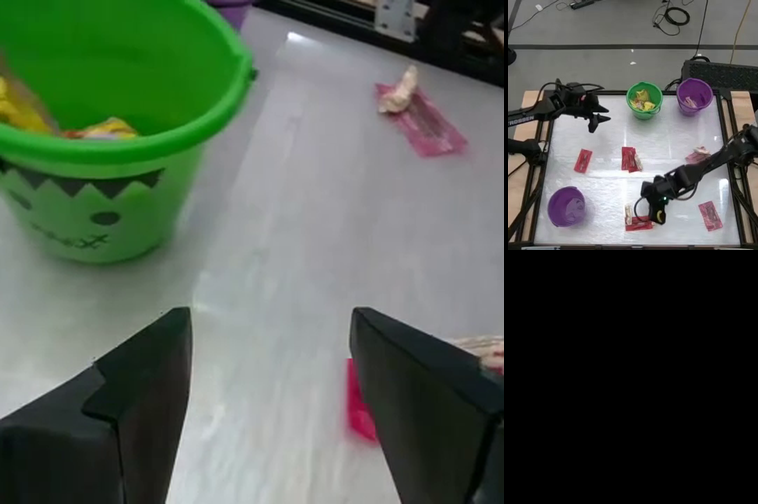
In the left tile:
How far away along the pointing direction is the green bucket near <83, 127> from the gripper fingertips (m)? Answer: 0.253 m
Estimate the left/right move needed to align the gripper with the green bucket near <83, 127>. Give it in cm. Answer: 12.3 cm to the left
